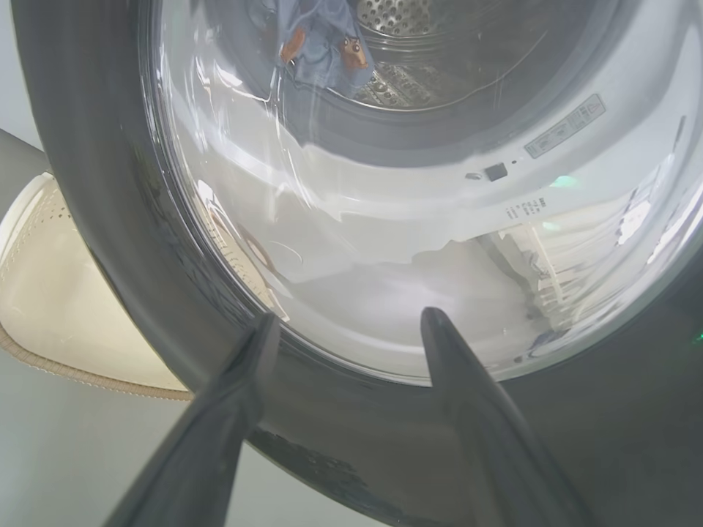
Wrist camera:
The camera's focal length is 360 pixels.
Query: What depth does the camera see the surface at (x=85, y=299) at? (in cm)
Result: 42.6 cm
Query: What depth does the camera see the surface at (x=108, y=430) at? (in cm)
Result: 41.6 cm
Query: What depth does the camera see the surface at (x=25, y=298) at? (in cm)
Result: 38.1 cm
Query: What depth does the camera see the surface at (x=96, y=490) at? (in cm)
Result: 39.2 cm
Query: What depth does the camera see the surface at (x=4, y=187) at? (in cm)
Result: 37.8 cm
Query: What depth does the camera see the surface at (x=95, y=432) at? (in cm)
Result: 40.4 cm
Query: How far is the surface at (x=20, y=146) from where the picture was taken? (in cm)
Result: 39.5 cm
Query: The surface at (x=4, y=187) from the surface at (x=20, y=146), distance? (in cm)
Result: 5.4 cm
